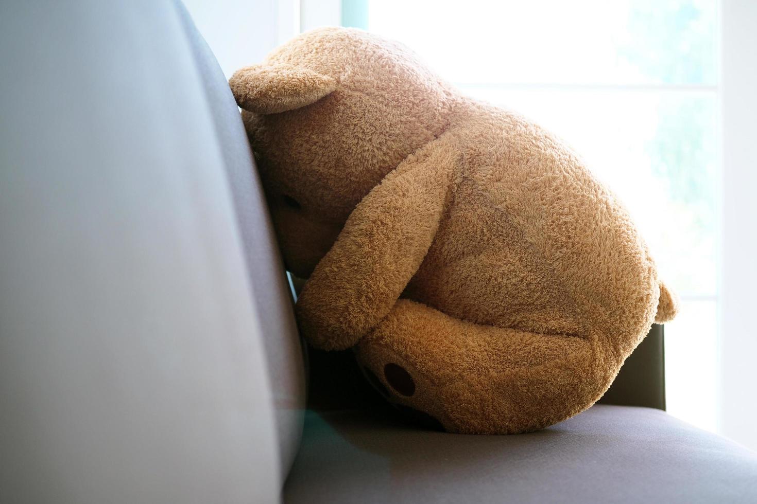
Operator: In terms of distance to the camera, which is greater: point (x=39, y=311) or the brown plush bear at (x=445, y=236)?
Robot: The brown plush bear at (x=445, y=236).
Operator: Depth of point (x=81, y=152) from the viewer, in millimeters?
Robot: Around 531 millimeters.
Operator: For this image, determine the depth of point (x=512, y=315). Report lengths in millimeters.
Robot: Around 759 millimeters.
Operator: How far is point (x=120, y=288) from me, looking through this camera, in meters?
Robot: Around 0.531 meters.
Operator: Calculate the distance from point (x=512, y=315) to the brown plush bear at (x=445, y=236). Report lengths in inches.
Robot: Around 4.1 inches.
